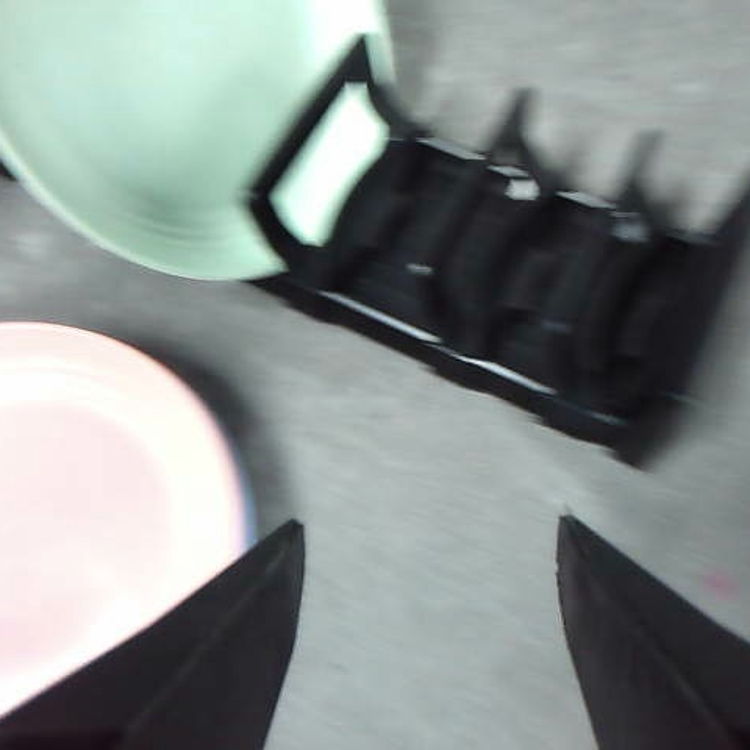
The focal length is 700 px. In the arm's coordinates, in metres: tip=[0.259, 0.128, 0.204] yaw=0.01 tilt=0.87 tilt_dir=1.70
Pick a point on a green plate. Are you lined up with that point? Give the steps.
Green plate: pixel (136, 113)
Going straight down, the gripper lands at: (485, 658)
Gap right in the image ≈ -0.138 m
Gap up in the image ≈ 0.208 m
Image right, in the arm's axes = (cos(yaw), sin(yaw)) = (cos(0.01), sin(0.01)) = (1.000, 0.010)
Image up, in the arm's axes = (-sin(yaw), cos(yaw)) = (-0.010, 1.000)
Move = gap right × image right + gap up × image up = -0.138 × (1.000, 0.010) + 0.208 × (-0.010, 1.000) = (-0.140, 0.207) m
Goal = tip + move = (0.259, 0.128) + (-0.140, 0.207) = (0.119, 0.335) m
Length of the move = √((-0.140)² + 0.207²) = 0.250 m
Lined up (within 0.02 m)? 0.250 ≥ 0.02, so no
